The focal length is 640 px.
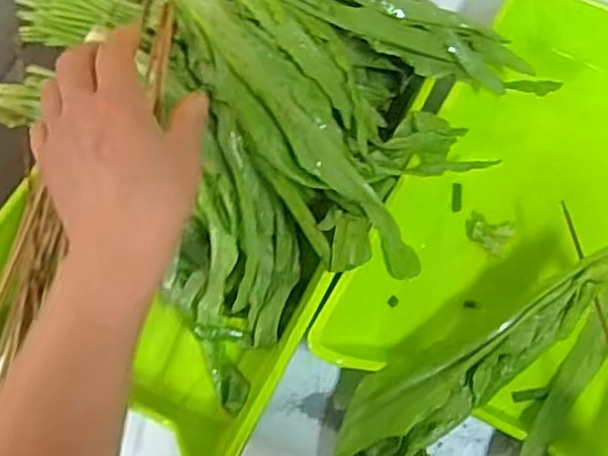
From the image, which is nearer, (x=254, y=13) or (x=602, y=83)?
(x=254, y=13)

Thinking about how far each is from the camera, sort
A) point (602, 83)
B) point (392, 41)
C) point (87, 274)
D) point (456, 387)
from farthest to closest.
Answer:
point (602, 83) → point (392, 41) → point (456, 387) → point (87, 274)

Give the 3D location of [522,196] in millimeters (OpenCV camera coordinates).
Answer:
(194, -28, 544)

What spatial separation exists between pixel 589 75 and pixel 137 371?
1.537ft

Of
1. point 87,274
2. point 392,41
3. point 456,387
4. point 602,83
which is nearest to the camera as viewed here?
point 87,274

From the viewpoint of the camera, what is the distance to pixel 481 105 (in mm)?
572

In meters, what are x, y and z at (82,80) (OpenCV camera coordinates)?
(-0.120, -0.084, 0.394)

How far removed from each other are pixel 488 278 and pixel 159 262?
27.8cm

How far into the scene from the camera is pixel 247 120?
48.5 centimetres

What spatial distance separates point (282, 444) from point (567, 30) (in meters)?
0.451

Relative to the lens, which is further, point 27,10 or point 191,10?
point 27,10

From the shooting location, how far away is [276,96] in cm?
48.3

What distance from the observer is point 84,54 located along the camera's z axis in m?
0.405

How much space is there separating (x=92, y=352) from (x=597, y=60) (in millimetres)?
486

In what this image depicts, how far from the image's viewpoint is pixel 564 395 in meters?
0.466

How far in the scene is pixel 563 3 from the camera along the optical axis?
0.560 meters

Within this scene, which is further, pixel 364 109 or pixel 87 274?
pixel 364 109

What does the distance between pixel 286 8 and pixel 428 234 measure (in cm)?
21.6

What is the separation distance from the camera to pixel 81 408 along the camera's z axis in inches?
13.25

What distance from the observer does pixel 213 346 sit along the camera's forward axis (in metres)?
0.528

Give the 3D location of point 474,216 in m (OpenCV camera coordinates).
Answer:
(0.149, -0.011, 0.544)

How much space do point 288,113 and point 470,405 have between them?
0.252 meters

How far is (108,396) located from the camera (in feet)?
1.142
